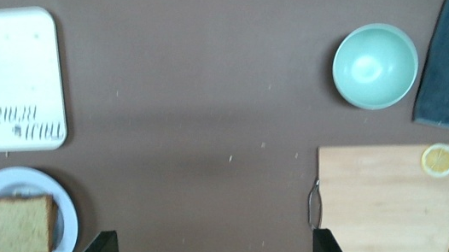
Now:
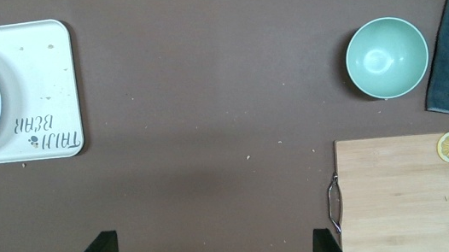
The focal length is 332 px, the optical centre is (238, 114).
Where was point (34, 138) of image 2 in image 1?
[17, 128]
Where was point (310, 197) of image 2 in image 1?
[290, 202]
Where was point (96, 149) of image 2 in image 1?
[79, 142]
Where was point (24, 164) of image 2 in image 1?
[7, 154]
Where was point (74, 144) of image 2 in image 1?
[57, 136]
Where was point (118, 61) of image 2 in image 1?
[104, 54]
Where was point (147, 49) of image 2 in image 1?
[133, 44]
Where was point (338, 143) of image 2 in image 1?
[321, 149]
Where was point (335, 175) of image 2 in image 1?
[316, 181]
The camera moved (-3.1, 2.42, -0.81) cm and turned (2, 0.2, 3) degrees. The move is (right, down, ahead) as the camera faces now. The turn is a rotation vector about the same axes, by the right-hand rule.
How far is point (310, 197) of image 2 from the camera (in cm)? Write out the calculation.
Same point in image 1: (290, 202)
Lens distortion: small
With the camera's turn undone = (290, 202) rotated by (-2, -0.2, -3) degrees = (294, 212)
Disparity in x = 294 − 310 = -16 px
Pixels from centre = 294 − 238 = 56 px
Depth = (focal length × move right − pixels from centre × move ahead) ÷ disparity = (332 × (-3.1) − 56 × (-0.81)) ÷ (-16) = (-1029.2 − (-45.36)) ÷ (-16) = -983.84 ÷ (-16) = 61.5 cm
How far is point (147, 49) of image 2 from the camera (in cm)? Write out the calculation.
Same point in image 1: (133, 44)
Lens distortion: small
With the camera's turn undone = (133, 44) rotated by (-2, -0.2, -3) degrees = (129, 62)
Disparity in x = 129 − 147 = -18 px
Pixels from centre = 129 − 238 = -109 px
Depth = (focal length × move right − pixels from centre × move ahead) ÷ disparity = (332 × (-3.1) − (-109) × (-0.81)) ÷ (-18) = (-1029.2 − 88.29) ÷ (-18) = -1117.49 ÷ (-18) = 62.1 cm
